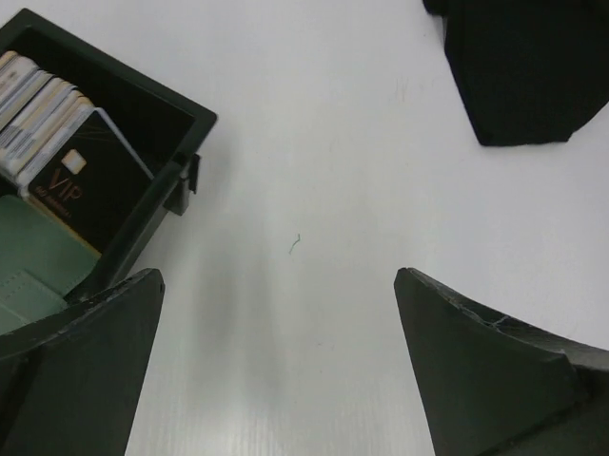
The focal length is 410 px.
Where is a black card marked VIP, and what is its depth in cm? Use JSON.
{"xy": [85, 190], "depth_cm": 21.4}
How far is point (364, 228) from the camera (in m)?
0.31
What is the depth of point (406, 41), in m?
0.38
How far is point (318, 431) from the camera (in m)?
0.26
